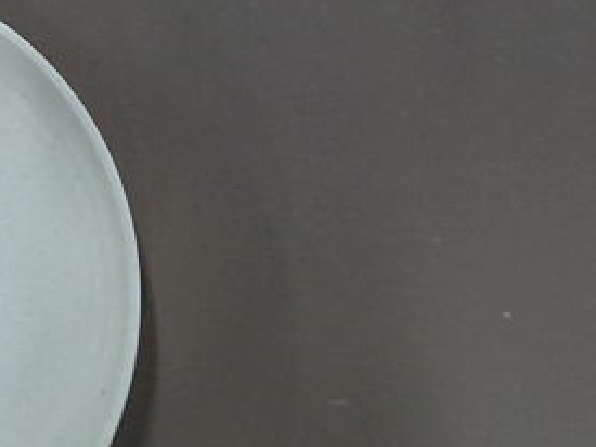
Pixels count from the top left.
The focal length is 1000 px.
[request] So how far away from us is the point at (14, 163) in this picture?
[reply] 317 millimeters from the camera.
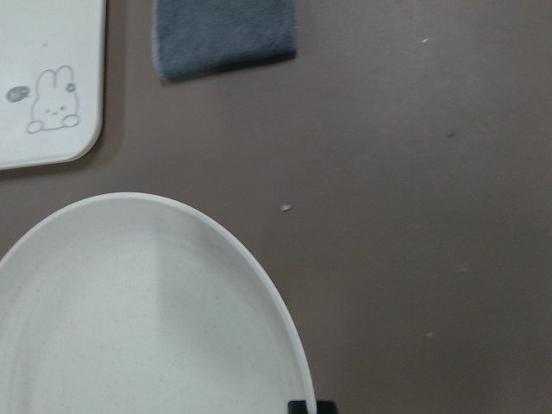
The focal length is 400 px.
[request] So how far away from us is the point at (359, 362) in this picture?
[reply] 270 millimeters from the camera.
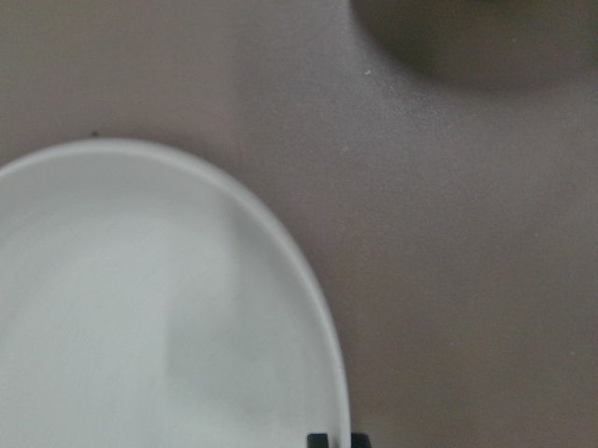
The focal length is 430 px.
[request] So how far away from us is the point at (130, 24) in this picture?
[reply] 216 millimeters from the camera.
